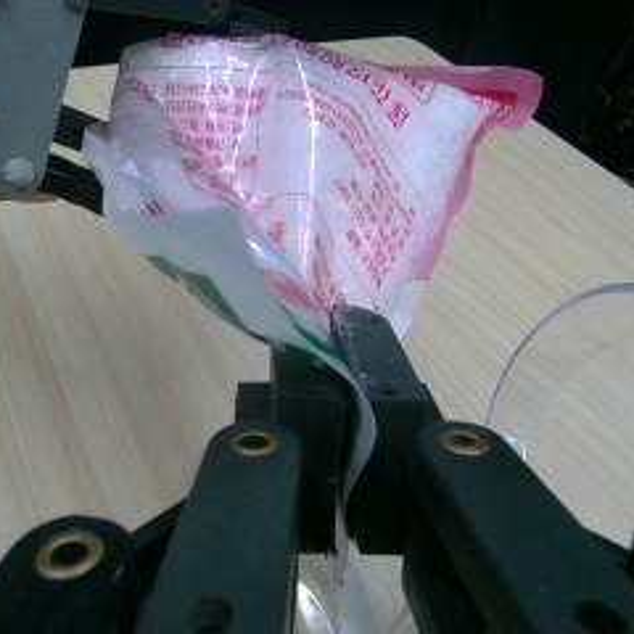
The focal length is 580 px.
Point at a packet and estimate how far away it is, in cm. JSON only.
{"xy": [252, 138], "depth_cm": 13.3}
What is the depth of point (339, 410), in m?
0.081
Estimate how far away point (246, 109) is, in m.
0.139
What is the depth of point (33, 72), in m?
0.105
